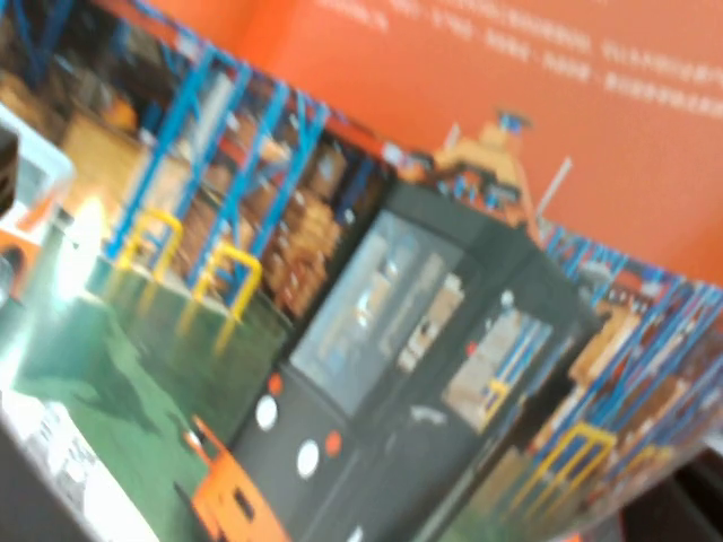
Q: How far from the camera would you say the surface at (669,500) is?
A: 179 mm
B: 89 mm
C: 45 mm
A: B
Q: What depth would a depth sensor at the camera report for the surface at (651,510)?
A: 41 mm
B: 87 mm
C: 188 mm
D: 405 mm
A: B
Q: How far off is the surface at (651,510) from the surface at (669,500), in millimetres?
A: 4 mm.
